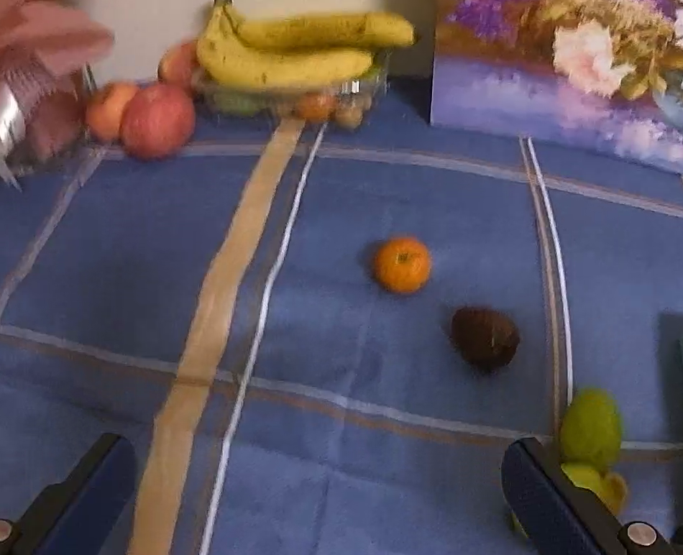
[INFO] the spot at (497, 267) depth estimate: 29.4 centimetres
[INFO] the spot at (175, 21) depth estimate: 42.1 centimetres
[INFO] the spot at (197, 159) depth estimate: 38.2 centimetres
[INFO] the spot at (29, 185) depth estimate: 38.6 centimetres
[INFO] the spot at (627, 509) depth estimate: 19.0 centimetres
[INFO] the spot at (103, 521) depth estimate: 7.8 centimetres
